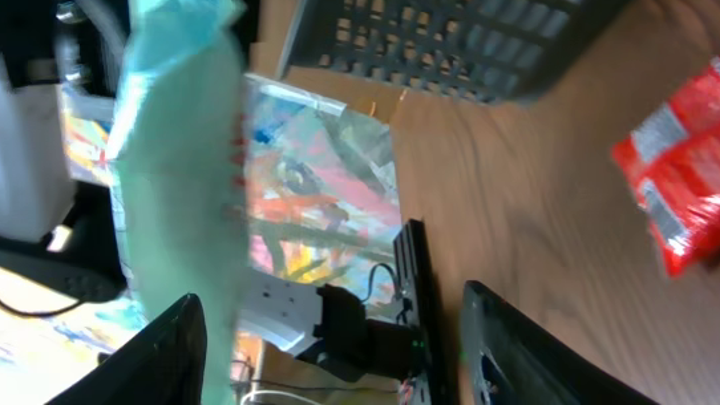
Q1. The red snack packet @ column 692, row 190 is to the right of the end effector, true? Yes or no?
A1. Yes

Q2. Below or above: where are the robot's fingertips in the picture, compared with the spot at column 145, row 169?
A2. Below

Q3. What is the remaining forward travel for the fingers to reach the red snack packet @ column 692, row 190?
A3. 0.152 m

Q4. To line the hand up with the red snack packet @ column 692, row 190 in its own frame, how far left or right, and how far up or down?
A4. Right 0.218 m / down 0.047 m

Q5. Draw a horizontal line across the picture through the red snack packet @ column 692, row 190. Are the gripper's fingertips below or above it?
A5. Below

